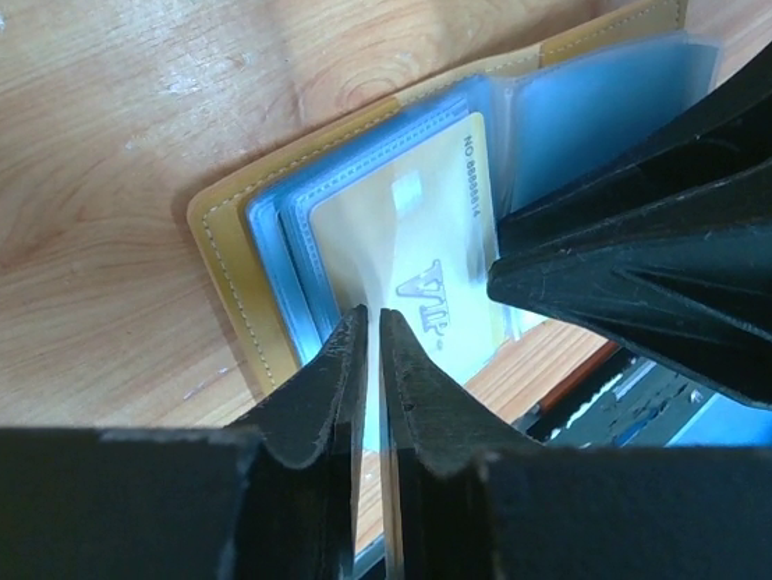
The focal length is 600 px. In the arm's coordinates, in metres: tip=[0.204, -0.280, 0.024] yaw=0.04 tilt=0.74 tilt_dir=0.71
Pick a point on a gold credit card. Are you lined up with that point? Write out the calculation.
Gold credit card: pixel (404, 234)
Spot straight below the gripper: (332, 290)
Gap right in the image ≈ 0.013 m
Gap up in the image ≈ 0.019 m
Image right, in the arm's axes = (cos(yaw), sin(yaw)) = (cos(0.04), sin(0.04)) = (0.999, 0.040)
Image up, in the arm's axes = (-sin(yaw), cos(yaw)) = (-0.040, 0.999)
Move = gap right × image right + gap up × image up = 0.013 × (0.999, 0.040) + 0.019 × (-0.040, 0.999) = (0.012, 0.020) m
Goal = tip + move = (0.204, -0.280) + (0.012, 0.020) = (0.216, -0.260) m
Length of the move = √(0.012² + 0.020²) = 0.023 m
Lined up (within 0.02 m)? 0.023 ≥ 0.02, so no
